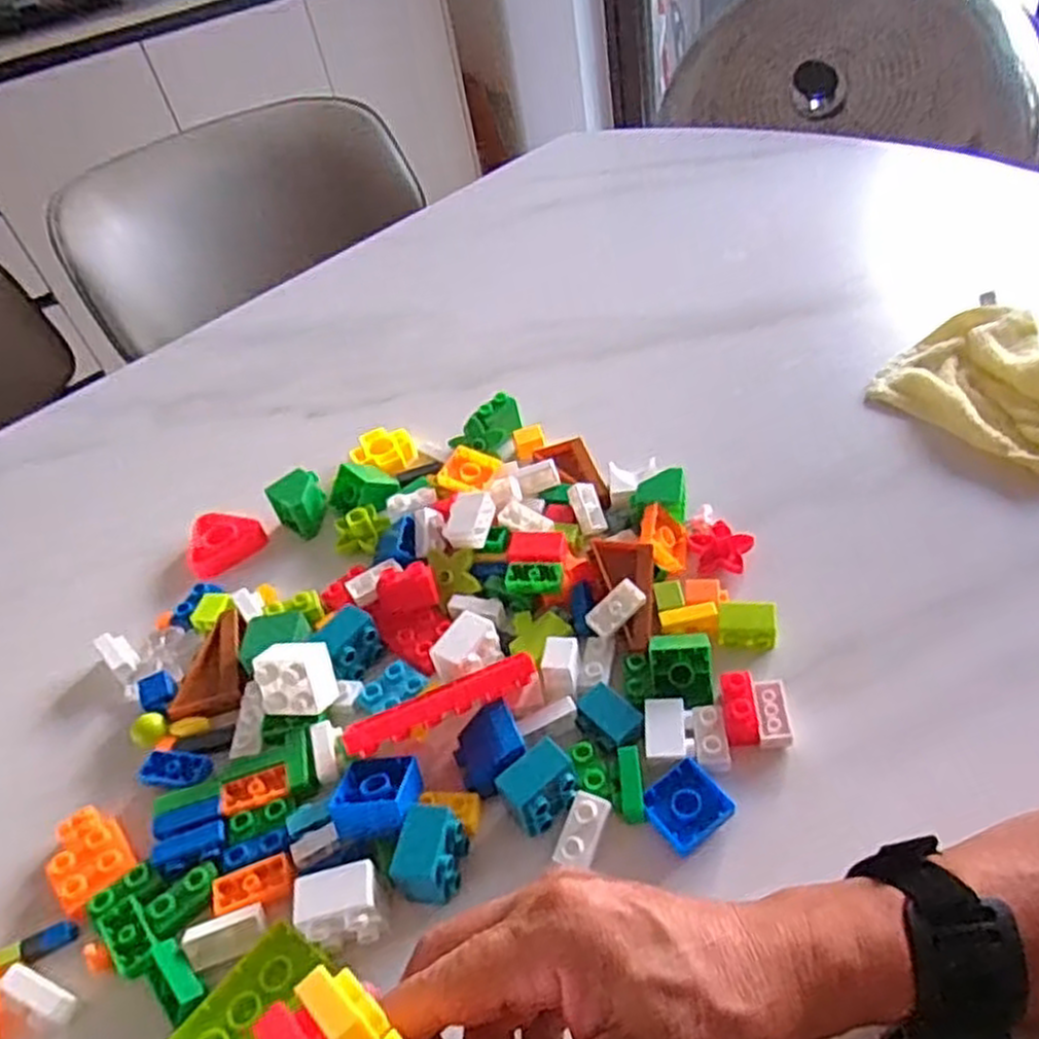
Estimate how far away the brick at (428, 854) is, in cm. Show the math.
Endpoints: (430, 804), (430, 905)
Physical size ≈ 4.5 cm
Apparent size = 905 - 804 = 101 px
Focal length ≈ 790 px
Distance = focal length · physical size / apparent size = 790 · 4.5 / 101 = 35.2 cm
